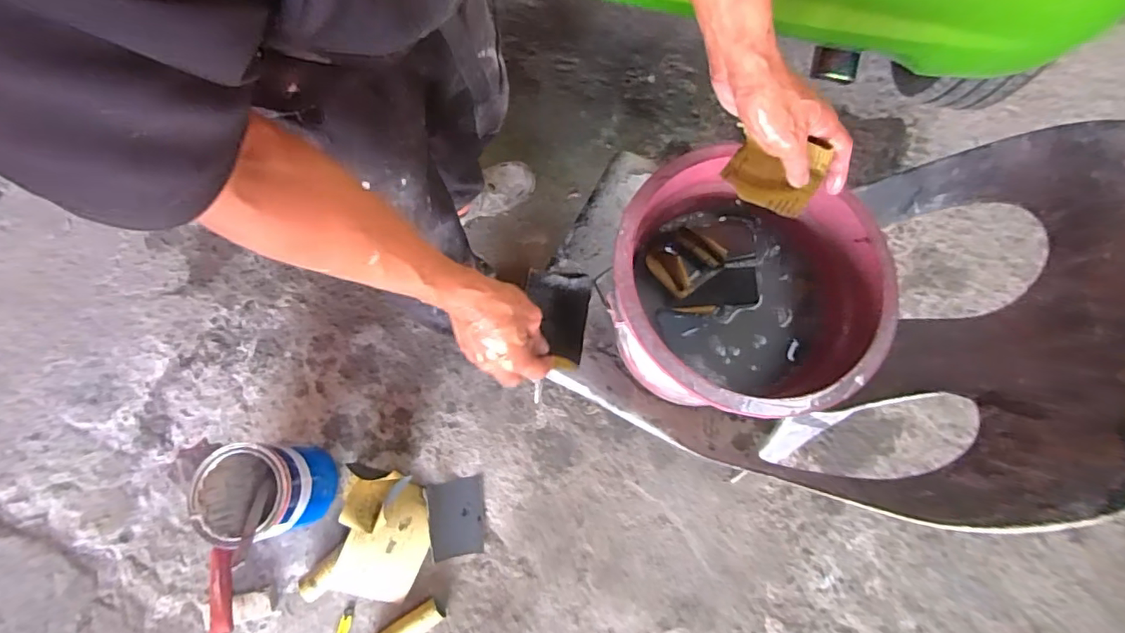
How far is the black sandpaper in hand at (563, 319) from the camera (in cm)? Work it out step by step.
Edge pixels: (559, 272), (559, 367)
True span: about 10.7 cm
Span in the image = 367 - 272 = 95 px
Focal length: about 530 px
Distance = focal length * true span / span in the image = 530 * 10.7 / 95 = 59.7 cm
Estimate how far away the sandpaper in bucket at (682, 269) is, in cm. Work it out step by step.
Edge pixels: (660, 284), (714, 240)
True span: about 8.0 cm
Span in the image = sqrt((714 - 660)^2 + (284 - 240)^2) = 70 px
Distance = focal length * true span / span in the image = 530 * 8.0 / 70 = 60.6 cm
